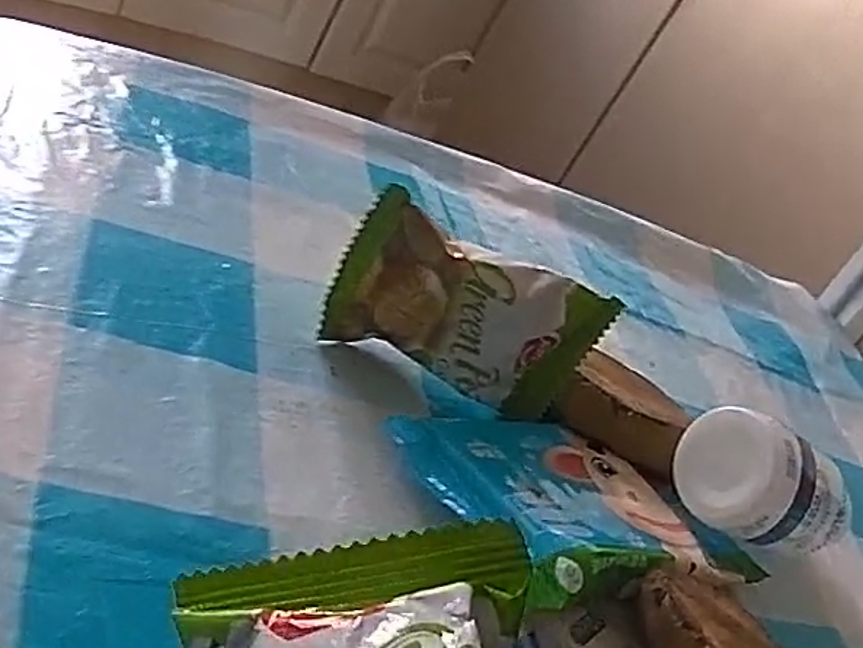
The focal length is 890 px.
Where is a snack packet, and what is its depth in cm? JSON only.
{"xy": [504, 334], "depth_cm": 26.3}
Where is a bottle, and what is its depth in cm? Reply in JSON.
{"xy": [754, 478], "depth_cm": 25.3}
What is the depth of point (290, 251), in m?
0.308
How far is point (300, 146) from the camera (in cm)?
37.2
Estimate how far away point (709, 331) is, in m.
0.438
